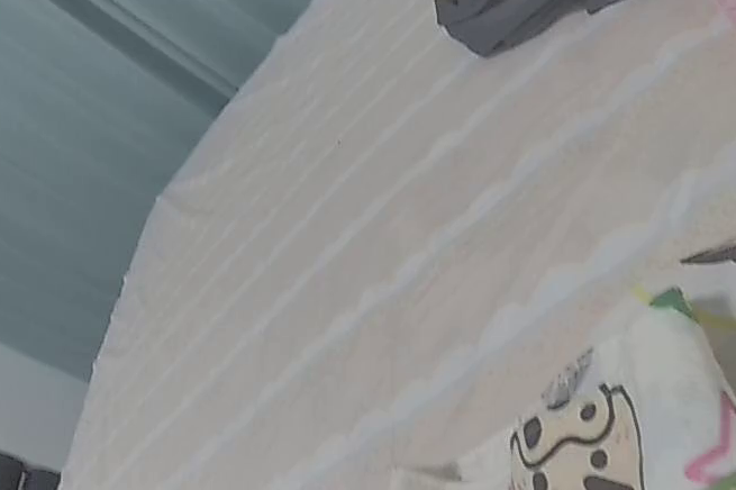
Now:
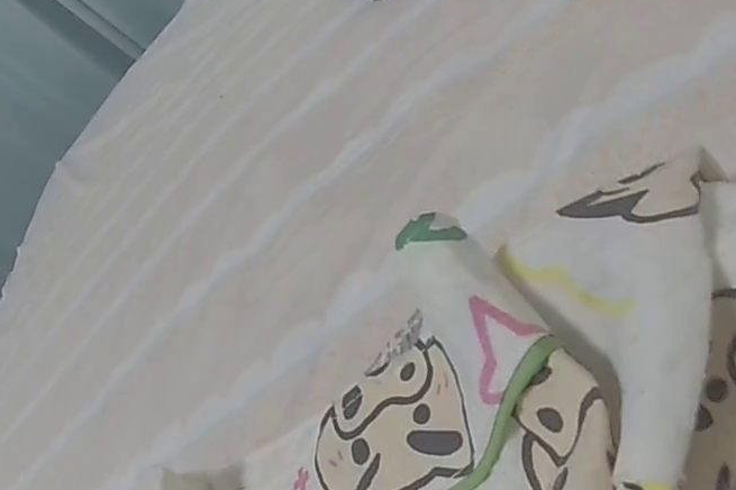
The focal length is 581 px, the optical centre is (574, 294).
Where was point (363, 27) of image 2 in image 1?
[477, 83]
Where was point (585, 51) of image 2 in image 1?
[688, 120]
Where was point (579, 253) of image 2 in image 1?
[705, 298]
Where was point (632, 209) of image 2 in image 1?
out of view
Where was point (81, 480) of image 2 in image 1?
[234, 486]
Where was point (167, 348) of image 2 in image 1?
[320, 370]
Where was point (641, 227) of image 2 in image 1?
out of view
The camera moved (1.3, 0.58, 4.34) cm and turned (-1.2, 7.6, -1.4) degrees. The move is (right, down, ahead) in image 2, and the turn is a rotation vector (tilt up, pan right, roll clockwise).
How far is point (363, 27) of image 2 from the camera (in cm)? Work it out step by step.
In image 1: (477, 83)
Lens distortion: too large to triangulate
Depth ≈ 28.9 cm
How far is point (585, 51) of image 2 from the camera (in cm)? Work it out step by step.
In image 1: (688, 120)
Lens distortion: too large to triangulate
Depth ≈ 17.6 cm
